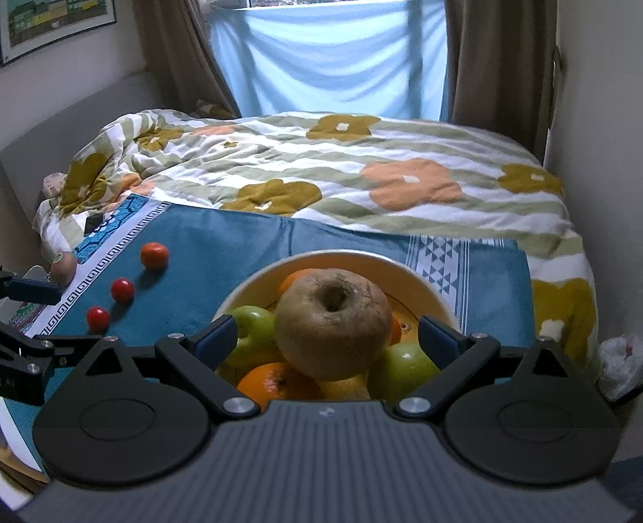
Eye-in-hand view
How far from the camera would you say the spot at pixel (199, 316) is?
Around 28.1 centimeters.
What depth does the camera see the spot at pixel (286, 120) at?
Around 123.8 centimeters.
How far does the camera sit from the spot at pixel (449, 382)?
Around 6.5 centimeters.
Camera distance of the spot at pixel (483, 86)?
Around 103.8 centimeters.
Compute the depth of the spot at pixel (255, 27) in camera coordinates.
Around 128.9 centimeters.
Which one's further back, the spot at pixel (471, 330) or the spot at pixel (283, 206)?
The spot at pixel (283, 206).
Could you tell me how far apart the spot at pixel (199, 316) and the spot at pixel (483, 86) really are?
Around 135.9 centimeters.
Not the pixel distance, the real one: how far is the spot at pixel (255, 27) from the spot at pixel (286, 120)?
Around 68.2 centimeters.
